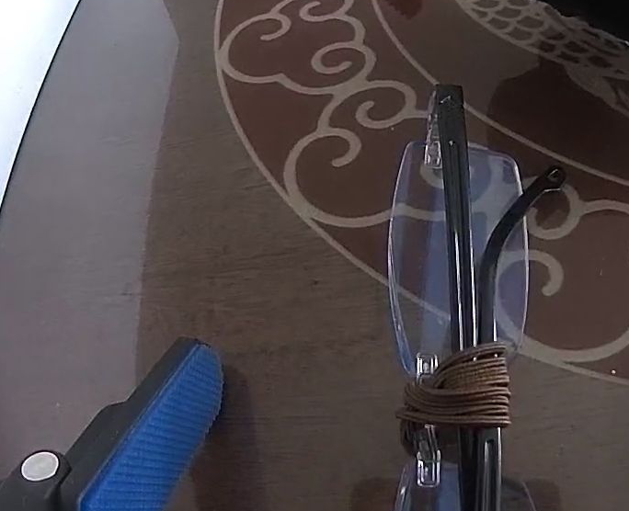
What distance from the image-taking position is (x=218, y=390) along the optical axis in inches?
4.73

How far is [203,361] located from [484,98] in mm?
100

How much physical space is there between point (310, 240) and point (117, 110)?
86mm

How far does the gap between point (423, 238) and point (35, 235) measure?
0.114m

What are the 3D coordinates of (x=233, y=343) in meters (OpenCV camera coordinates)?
(-0.019, 0.020, 0.129)

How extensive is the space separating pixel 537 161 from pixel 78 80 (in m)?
0.159

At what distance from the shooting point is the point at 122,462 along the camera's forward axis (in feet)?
0.268

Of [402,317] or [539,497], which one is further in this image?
[402,317]

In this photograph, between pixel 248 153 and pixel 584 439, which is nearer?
pixel 584 439

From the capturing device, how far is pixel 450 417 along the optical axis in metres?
0.087

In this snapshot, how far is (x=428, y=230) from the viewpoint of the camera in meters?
0.131

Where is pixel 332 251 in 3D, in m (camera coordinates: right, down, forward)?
(0.004, -0.001, 0.134)

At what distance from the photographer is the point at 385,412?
11.4cm

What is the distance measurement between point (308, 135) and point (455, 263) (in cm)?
6.3

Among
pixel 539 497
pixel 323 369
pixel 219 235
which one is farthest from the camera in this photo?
pixel 219 235

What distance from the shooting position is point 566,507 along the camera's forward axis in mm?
96

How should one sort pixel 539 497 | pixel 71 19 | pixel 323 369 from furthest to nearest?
pixel 71 19
pixel 323 369
pixel 539 497

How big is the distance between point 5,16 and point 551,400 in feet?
0.655

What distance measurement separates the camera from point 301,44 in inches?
6.73

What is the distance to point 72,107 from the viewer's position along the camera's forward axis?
18.1 centimetres

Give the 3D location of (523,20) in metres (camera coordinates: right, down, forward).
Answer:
(0.064, -0.074, 0.158)

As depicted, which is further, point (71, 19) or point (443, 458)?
point (71, 19)

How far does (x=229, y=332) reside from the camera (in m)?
0.130
